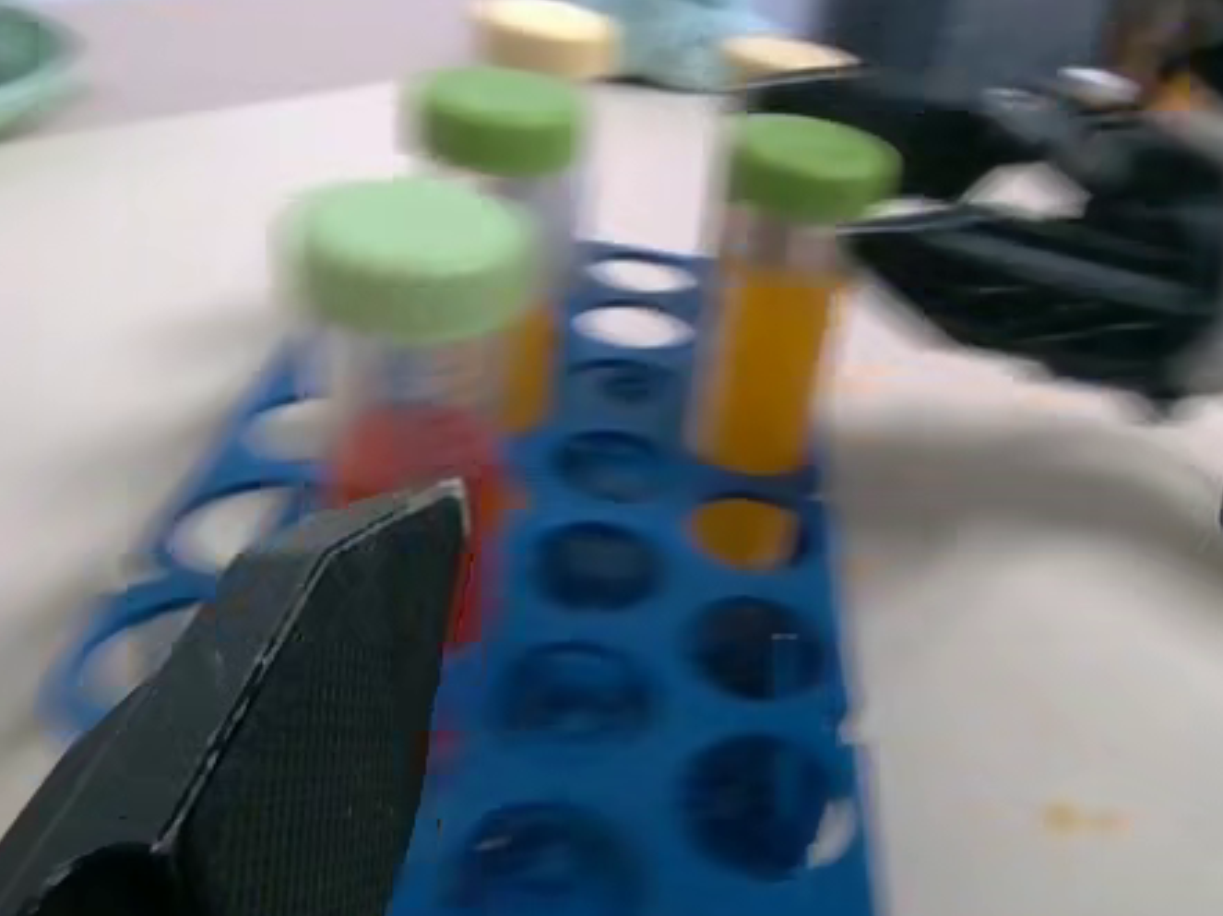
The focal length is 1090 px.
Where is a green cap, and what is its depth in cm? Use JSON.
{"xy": [806, 170], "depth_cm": 21.1}
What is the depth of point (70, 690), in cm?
17.0
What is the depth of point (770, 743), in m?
0.183
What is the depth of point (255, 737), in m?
0.063
